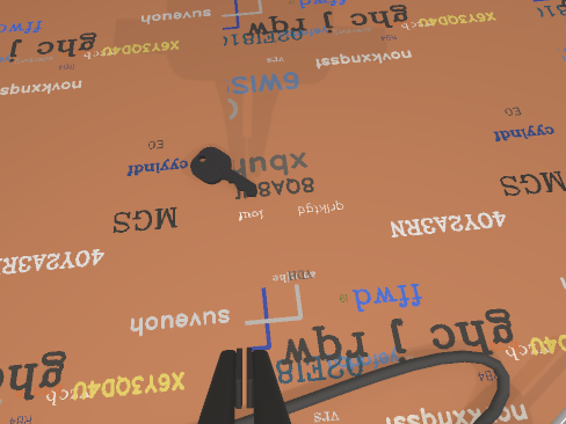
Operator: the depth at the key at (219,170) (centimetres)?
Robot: Roughly 24.1 cm
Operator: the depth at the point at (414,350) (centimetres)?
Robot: Roughly 20.5 cm
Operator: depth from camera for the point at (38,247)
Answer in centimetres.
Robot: Roughly 22.3 cm
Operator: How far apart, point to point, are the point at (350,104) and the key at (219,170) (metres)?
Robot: Roughly 0.087 m
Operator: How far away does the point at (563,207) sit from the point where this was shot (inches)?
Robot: Roughly 9.4 in
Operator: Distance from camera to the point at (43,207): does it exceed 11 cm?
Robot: Yes
